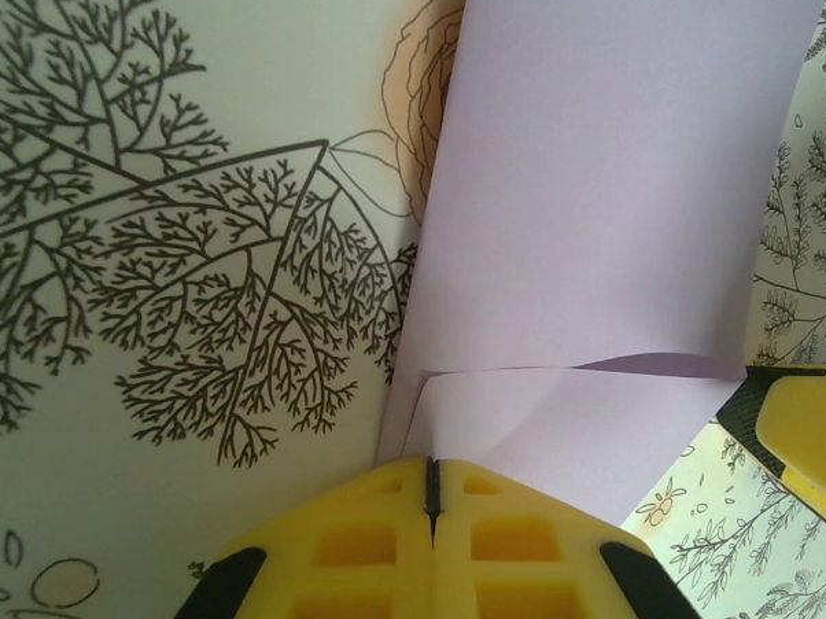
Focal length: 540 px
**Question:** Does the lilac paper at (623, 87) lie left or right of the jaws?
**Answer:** right

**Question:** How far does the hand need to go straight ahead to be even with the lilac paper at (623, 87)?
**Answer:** 34mm

